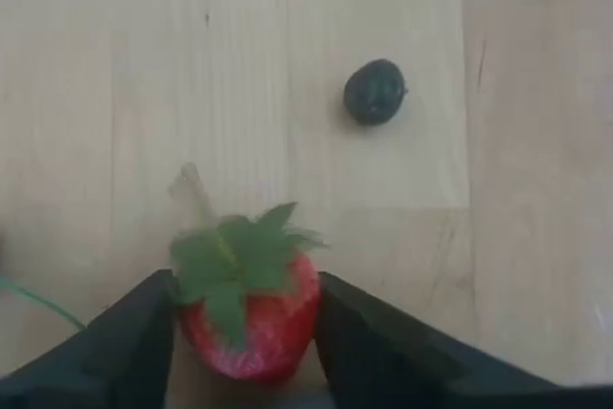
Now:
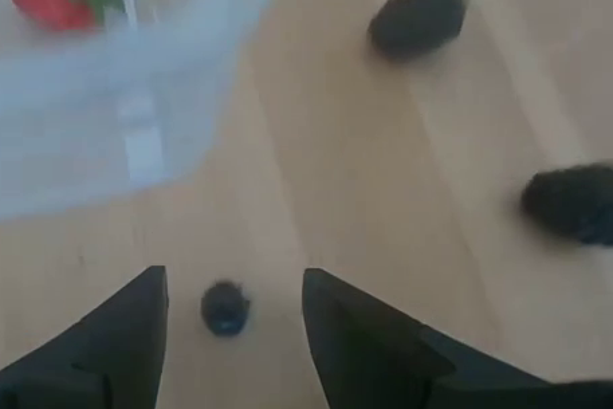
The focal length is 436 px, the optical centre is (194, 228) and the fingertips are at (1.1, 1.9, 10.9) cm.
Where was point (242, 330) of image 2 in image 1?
[391, 119]
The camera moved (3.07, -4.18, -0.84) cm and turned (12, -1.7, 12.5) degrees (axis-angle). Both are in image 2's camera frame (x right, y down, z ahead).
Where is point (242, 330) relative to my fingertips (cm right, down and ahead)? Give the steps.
Same point in image 1: (391, 119)
Lens distortion: small
With the camera's turn undone = (391, 119) rotated by (-12, 1.7, -12.5) degrees = (381, 171)
Shift in y = 171 − 330 = -159 px
Pixels from centre = 171 − 228 = -57 px
Depth = (focal length × move down − pixels from centre × move ahead) / shift = (436 × (-4.18) − (-57) × (-0.84)) / (-159) = (-1822.48 − 47.88) / (-159) = -1870.36 / (-159) = 11.8 cm
Right of the camera = (x − centre x) × depth / focal length = (242 − 194) × 11.8 / 436 = 1.3 cm
Down from the camera = (y − centre y) × depth / focal length = (330 − 228) × 11.8 / 436 = 2.8 cm
From the fingertips = (right, down, depth) − fingertips = (1.3, 2.8, 11.8) − (1.1, 1.9, 10.9) = (0.2, 0.9, 0.9) cm
Between the fingers? maybe
